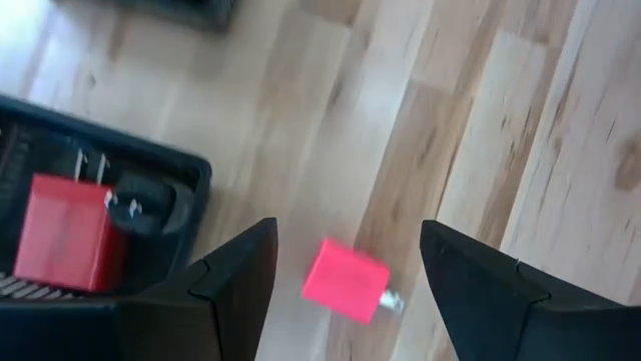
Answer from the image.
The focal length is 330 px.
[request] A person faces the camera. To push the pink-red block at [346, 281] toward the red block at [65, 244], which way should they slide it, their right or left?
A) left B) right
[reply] B) right
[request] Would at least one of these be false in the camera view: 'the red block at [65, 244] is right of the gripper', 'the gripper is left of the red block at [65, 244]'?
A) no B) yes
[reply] B) yes
